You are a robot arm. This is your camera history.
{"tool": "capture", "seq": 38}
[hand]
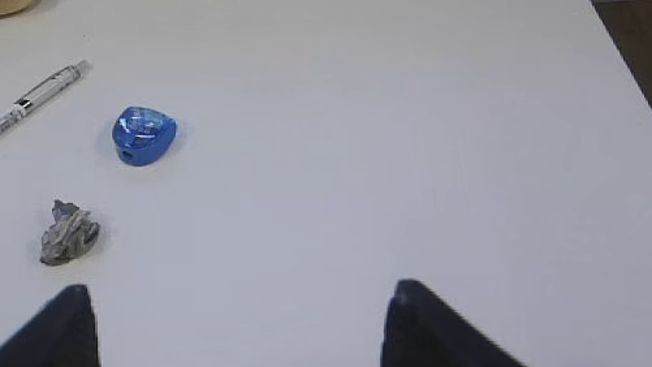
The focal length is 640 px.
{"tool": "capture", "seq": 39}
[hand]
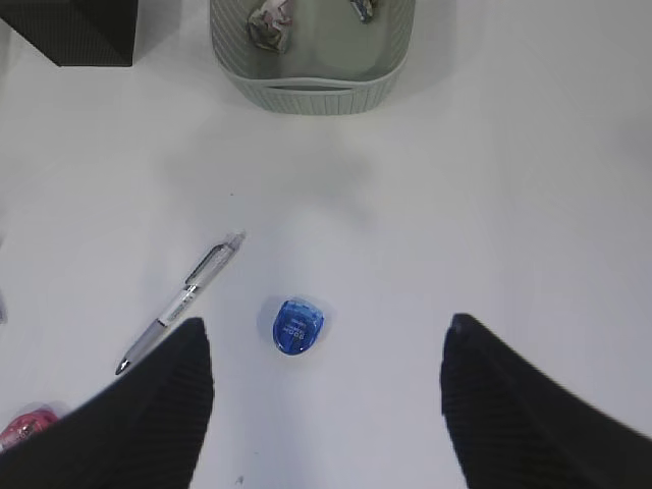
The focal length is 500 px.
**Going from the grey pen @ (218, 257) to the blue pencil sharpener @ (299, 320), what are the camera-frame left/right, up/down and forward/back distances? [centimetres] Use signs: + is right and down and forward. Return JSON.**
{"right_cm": 7.0, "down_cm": 4.9, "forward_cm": -2.2}

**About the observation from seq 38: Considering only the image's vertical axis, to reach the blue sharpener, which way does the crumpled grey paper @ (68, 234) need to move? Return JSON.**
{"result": "up"}

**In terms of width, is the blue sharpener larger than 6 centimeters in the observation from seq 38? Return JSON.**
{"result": false}

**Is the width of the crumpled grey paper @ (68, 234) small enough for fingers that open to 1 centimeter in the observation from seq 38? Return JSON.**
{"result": false}

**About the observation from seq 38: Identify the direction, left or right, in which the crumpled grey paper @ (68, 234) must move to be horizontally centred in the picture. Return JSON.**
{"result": "right"}

